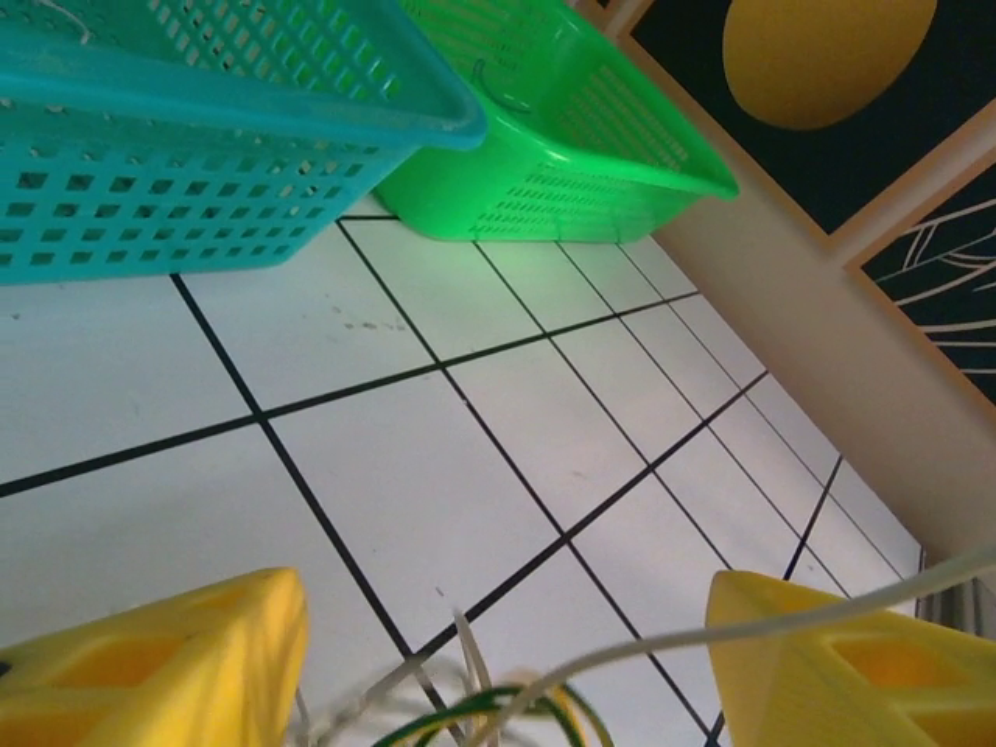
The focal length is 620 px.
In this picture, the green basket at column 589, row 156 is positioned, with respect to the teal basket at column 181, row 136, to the right.
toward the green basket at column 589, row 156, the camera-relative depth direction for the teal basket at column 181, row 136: farther
